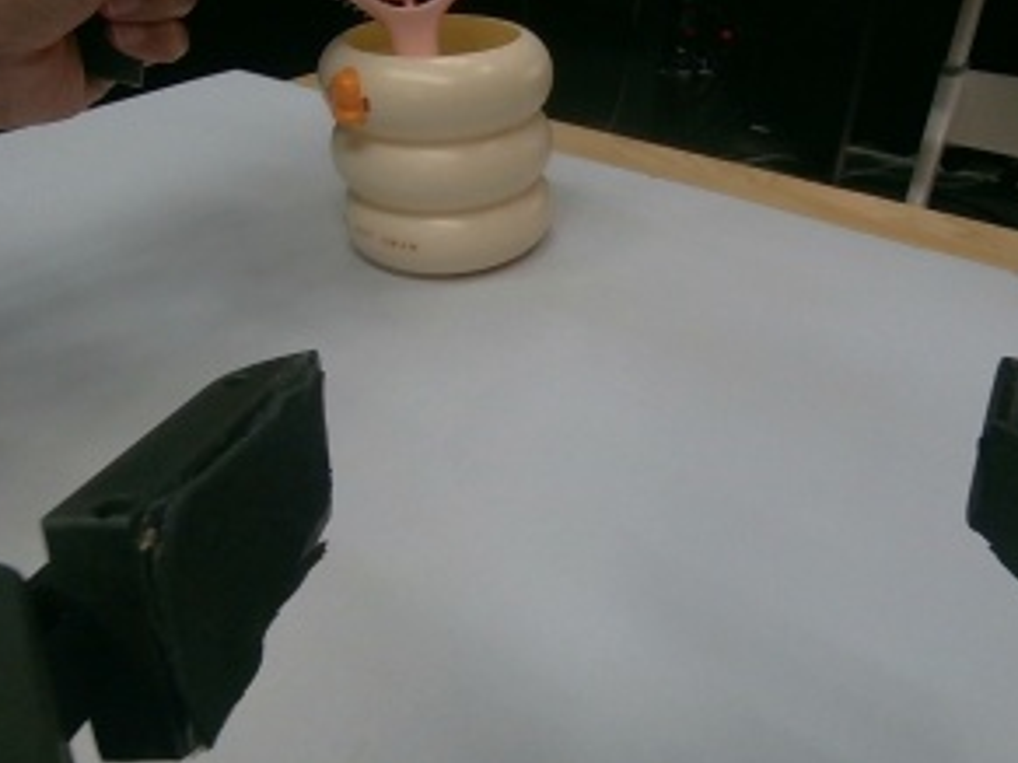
gripper aperture needed for the cream holder?
[A] 4in
[B] 2in
[C] 8in
[A] 4in
Say the depth of the cream holder.
[A] 63in
[B] 12in
[C] 21in
[D] 37in
[B] 12in
